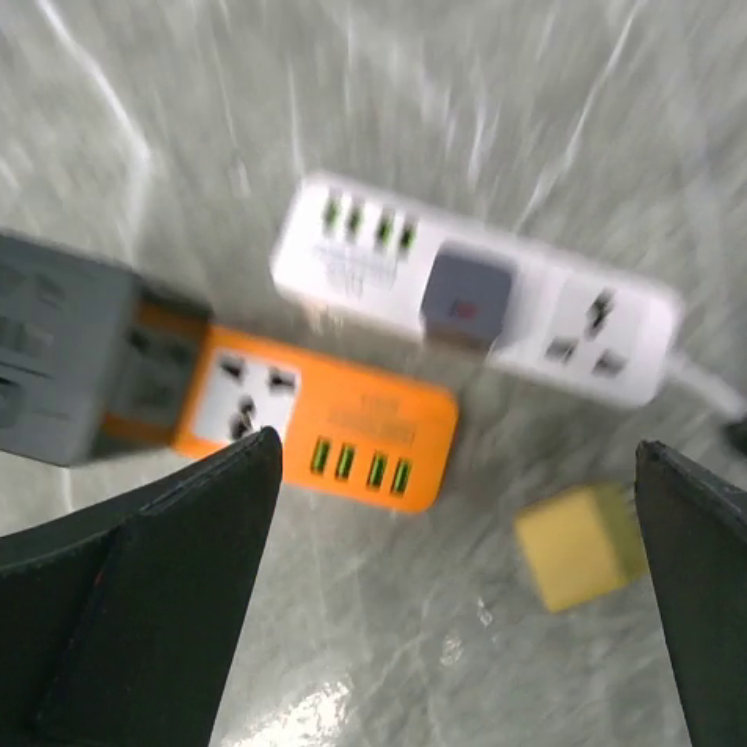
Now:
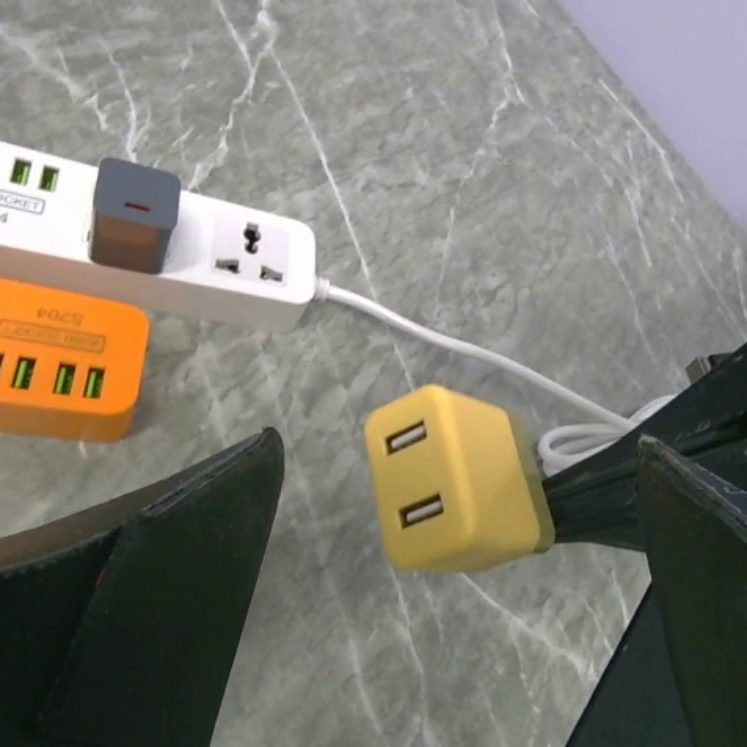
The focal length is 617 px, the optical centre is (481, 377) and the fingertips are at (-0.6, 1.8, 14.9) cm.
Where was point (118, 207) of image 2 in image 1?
[445, 314]
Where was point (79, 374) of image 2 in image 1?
[389, 465]
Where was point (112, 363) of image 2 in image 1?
[419, 455]
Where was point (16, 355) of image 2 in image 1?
[341, 443]
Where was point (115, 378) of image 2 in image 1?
[420, 472]
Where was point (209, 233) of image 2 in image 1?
[551, 302]
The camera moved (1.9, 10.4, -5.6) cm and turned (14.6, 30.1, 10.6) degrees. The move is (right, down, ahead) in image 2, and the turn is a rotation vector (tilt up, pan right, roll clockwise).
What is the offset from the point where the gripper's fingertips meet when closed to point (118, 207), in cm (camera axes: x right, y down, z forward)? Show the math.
Same point in image 1: (445, 314)
Lens distortion: small
With the camera's turn undone = (445, 314) rotated by (-14.6, -30.1, -10.6) degrees = (74, 523)
Parallax in y = 523 - 207 = 316 px
Pixels from centre = 523 - 377 = 146 px
Depth = (focal length * move down - pixels from centre * move ahead) / parallax = (617 * 10.4 - 146 * (-5.6)) / 316 = (6416.8 - (-817.6)) / 316 = 7234.4 / 316 = 22.9 cm
Right of the camera ≈ -13.7 cm
Down from the camera ≈ -6.4 cm
From the fingertips = (right, down, depth) - fingertips = (-13.7, -6.4, 22.9) - (-0.6, 1.8, 14.9) = (-13.1, -8.2, 8.0) cm
Between the fingers? no
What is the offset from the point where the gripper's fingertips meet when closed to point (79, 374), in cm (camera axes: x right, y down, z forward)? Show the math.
Same point in image 1: (389, 465)
Lens distortion: small
With the camera's turn undone = (389, 465) rotated by (-14.6, -30.1, -10.6) degrees = (6, 747)
Parallax in y = 747 - 374 = 373 px
Pixels from centre = 747 - 377 = 370 px
Depth = (focal length * move down - pixels from centre * move ahead) / parallax = (617 * 10.4 - 370 * (-5.6)) / 373 = (6416.8 - (-2072)) / 373 = 8488.8 / 373 = 22.8 cm
Right of the camera ≈ -15.1 cm
Down from the camera ≈ -0.1 cm
From the fingertips = (right, down, depth) - fingertips = (-15.1, -0.1, 22.8) - (-0.6, 1.8, 14.9) = (-14.5, -1.9, 7.9) cm
Between the fingers? no
